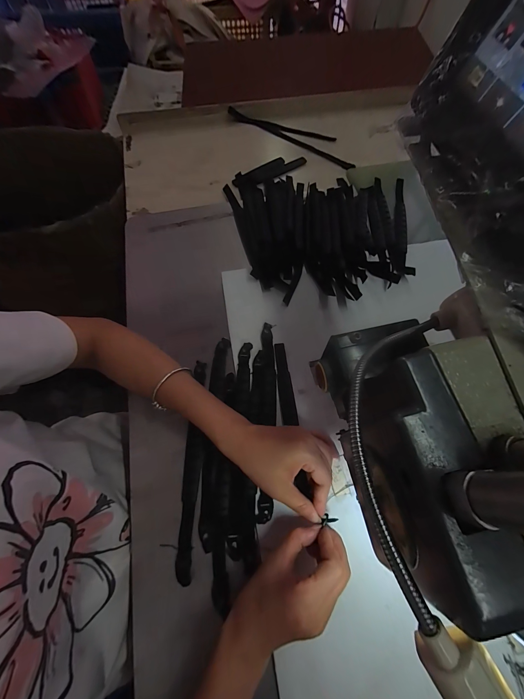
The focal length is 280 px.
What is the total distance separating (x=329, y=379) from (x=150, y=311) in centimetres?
31.8

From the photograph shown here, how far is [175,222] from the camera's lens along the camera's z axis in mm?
481

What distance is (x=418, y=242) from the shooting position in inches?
17.66

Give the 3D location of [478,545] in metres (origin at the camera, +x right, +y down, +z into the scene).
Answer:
(0.081, 0.072, 0.101)

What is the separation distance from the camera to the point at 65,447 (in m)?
0.345

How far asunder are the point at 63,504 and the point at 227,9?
244.8 centimetres

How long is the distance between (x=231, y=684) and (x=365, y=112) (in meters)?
0.894

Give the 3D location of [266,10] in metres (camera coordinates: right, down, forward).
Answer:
(0.043, -2.139, 1.739)

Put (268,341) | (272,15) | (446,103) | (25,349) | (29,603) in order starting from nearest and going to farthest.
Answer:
(446,103)
(29,603)
(25,349)
(268,341)
(272,15)

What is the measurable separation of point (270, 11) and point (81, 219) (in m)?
2.284

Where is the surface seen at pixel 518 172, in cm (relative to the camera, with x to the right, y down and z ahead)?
(12.6, -8.7, 12.8)

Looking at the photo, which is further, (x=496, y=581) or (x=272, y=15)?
(x=272, y=15)

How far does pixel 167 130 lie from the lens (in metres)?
0.577

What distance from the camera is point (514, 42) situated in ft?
0.439

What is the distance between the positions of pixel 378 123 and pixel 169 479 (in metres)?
0.811

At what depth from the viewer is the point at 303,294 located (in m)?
0.417

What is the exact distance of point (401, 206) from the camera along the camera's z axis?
0.482 m

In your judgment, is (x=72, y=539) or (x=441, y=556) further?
(x=72, y=539)

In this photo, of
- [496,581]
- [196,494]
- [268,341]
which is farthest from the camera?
[268,341]

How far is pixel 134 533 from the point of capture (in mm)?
382

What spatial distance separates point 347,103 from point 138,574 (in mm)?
893

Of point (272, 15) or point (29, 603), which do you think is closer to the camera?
point (29, 603)

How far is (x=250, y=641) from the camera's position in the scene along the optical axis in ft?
0.769
